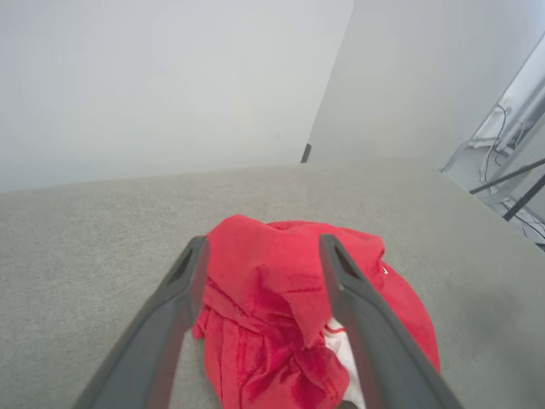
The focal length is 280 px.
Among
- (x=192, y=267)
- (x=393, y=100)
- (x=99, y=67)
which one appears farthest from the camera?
(x=393, y=100)

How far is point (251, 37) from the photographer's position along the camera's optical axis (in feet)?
1.661

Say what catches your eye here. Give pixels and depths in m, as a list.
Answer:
- garment (269, 296): 0.199 m

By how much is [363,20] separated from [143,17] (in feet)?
1.673

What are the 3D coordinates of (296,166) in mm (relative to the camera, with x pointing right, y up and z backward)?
(41, 69, -506)

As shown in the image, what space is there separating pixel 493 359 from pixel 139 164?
0.649m

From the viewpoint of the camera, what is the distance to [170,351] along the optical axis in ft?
0.222

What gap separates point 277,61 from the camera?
0.564m

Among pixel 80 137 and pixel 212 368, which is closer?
pixel 212 368

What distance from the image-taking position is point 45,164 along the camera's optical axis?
492mm

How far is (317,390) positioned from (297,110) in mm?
606

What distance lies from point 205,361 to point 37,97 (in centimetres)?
48.0

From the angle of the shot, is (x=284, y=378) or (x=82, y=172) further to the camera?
(x=82, y=172)

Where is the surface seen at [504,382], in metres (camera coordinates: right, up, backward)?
(0.250, -0.192, -0.296)

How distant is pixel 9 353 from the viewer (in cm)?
20.4

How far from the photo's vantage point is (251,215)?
37.3cm

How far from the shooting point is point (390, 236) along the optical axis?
16.02 inches

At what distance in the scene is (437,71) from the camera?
88.2 cm
